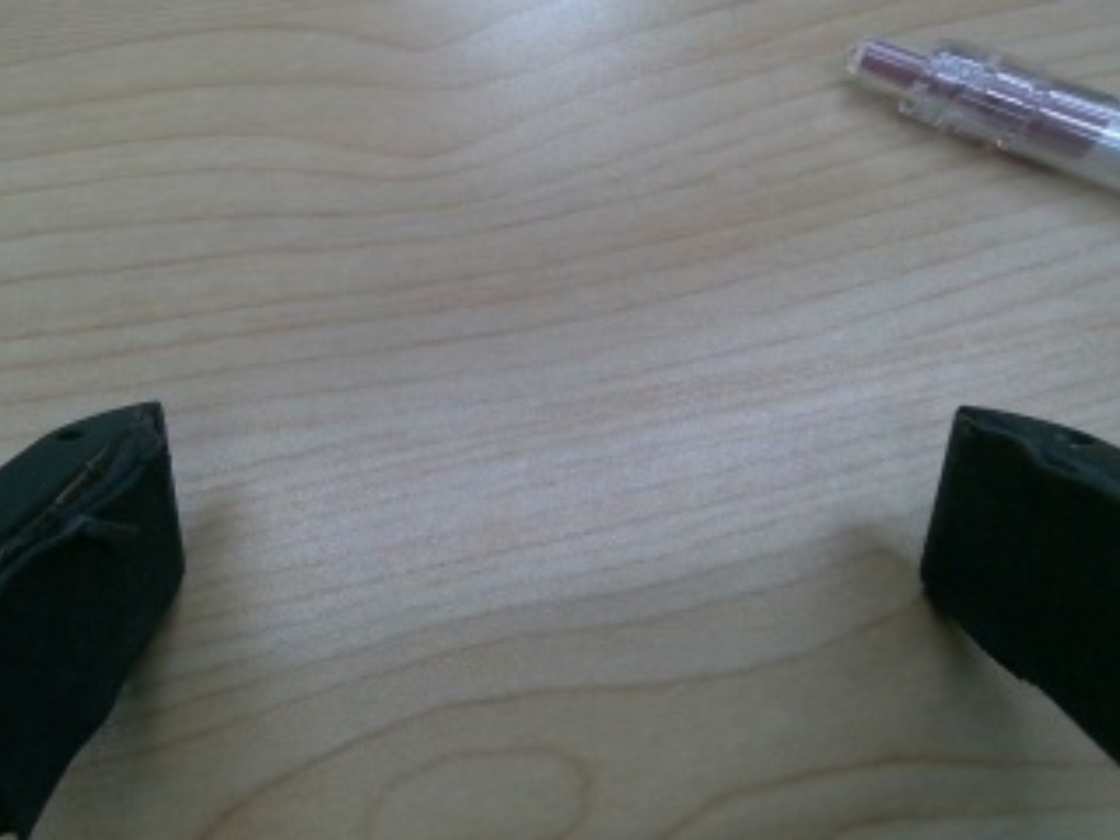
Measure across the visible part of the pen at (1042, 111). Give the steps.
True span ≈ 1.3 cm
Opposite edges: (1026, 157), (1054, 78)
Span in the image = √((1054 - 1026)² + (157 - 78)²) = 84 px
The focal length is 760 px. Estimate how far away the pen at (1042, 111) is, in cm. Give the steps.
Depth = focal length × true span / span in the image = 760 × 1.3 / 84 = 11.8 cm
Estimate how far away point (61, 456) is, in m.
0.072
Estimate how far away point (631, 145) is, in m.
0.125
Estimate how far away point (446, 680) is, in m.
0.093
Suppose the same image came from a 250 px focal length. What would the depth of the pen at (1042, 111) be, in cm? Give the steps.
Depth = focal length × true span / span in the image = 250 × 1.3 / 84 = 3.9 cm
